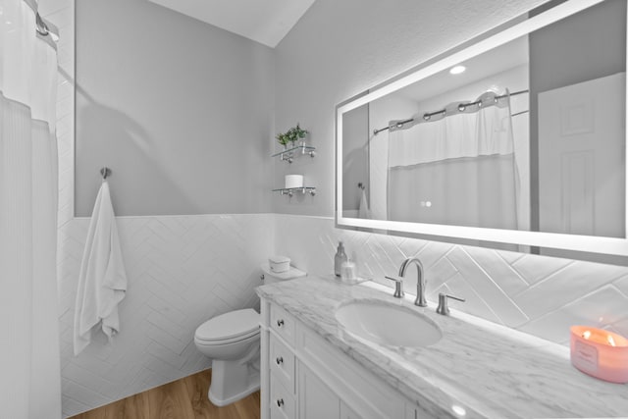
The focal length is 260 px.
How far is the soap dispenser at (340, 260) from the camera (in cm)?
146.1
